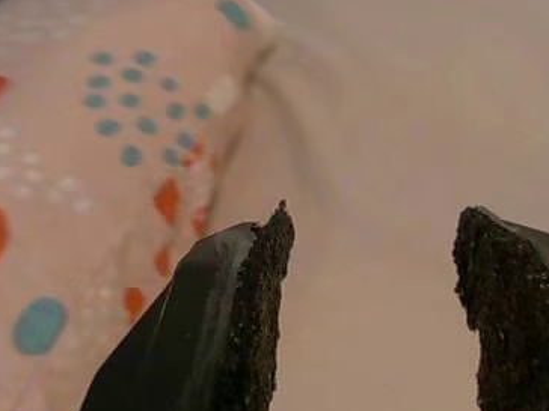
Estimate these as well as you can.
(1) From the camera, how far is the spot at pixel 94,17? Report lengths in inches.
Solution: Around 18.7 inches.
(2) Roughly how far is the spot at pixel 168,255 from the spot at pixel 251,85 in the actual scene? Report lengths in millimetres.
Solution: Around 283 millimetres.
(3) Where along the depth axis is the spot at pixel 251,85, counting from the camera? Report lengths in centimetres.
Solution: Around 63.7 centimetres.
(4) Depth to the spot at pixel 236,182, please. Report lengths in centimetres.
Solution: Around 54.5 centimetres.
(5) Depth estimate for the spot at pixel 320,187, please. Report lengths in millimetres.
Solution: Around 520 millimetres.
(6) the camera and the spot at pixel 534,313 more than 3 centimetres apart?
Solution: Yes.
